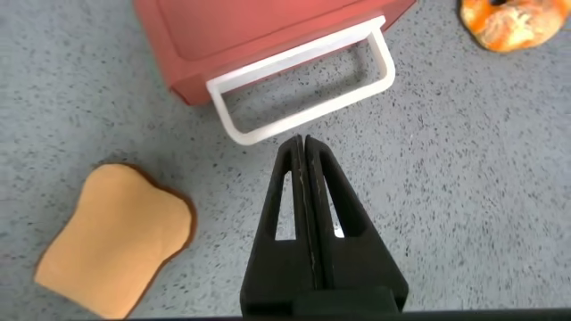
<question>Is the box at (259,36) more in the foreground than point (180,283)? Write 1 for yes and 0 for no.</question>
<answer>1</answer>
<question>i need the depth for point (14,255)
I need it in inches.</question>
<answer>9.5 inches.</answer>
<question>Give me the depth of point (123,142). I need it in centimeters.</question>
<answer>25.5 centimeters.</answer>
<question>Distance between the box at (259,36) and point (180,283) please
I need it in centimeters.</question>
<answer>21.7 centimeters.</answer>
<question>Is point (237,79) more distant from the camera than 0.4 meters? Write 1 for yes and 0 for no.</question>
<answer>0</answer>
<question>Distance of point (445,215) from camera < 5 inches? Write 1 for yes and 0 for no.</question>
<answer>0</answer>
